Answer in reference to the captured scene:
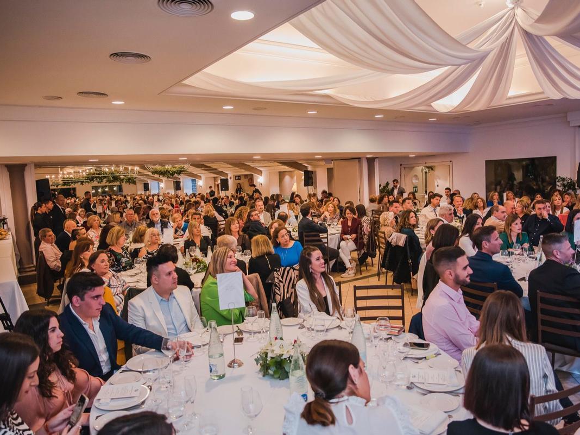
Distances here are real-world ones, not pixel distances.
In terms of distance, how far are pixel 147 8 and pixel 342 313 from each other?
274cm

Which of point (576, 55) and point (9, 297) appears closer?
point (9, 297)

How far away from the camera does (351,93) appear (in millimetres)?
8351

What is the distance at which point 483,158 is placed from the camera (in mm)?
13758

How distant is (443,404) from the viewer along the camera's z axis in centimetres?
218

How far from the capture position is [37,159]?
8114 mm

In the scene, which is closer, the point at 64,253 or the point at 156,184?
the point at 64,253

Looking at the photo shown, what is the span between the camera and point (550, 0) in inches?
140

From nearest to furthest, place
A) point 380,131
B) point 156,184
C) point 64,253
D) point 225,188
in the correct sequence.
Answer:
point 64,253
point 380,131
point 225,188
point 156,184

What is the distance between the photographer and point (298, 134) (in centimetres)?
983

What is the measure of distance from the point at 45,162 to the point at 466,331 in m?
9.75

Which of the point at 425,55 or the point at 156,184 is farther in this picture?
the point at 156,184

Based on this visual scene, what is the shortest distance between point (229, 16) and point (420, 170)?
1379 cm

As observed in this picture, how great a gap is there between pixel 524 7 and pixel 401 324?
3568 millimetres

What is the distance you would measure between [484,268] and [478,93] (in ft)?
11.9

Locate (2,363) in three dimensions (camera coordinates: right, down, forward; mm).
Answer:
(-1290, 656, 1938)

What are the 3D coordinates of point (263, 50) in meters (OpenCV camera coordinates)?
(-0.44, -2.73, 7.01)

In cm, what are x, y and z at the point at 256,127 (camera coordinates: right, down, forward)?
(-73, -193, 921)

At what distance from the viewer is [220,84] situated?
5474 mm

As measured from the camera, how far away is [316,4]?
3.04 m

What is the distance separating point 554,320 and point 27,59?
206 inches

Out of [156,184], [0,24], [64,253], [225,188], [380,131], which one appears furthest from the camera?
[156,184]

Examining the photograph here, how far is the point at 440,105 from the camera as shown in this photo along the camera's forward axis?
8.35m
